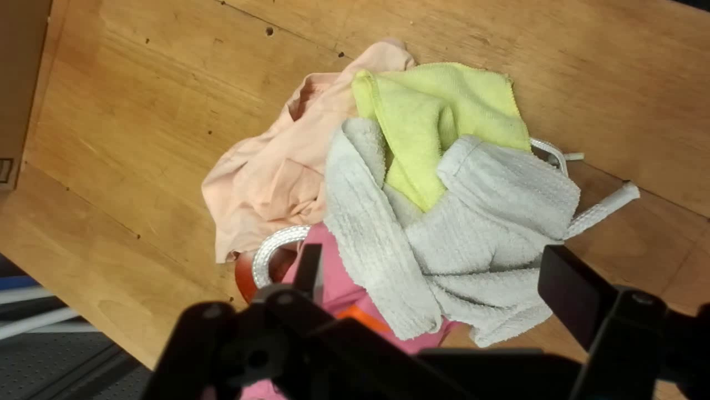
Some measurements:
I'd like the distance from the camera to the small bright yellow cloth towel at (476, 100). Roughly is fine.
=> About 0.34 m.
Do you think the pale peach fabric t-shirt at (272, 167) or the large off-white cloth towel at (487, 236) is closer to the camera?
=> The large off-white cloth towel.
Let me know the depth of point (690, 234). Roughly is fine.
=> About 0.34 m.
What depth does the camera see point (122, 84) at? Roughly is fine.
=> About 0.52 m.
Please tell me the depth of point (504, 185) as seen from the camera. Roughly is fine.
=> About 0.28 m.
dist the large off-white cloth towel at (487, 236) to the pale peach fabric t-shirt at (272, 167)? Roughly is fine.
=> About 0.21 m.
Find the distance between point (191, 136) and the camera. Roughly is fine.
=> About 0.49 m.
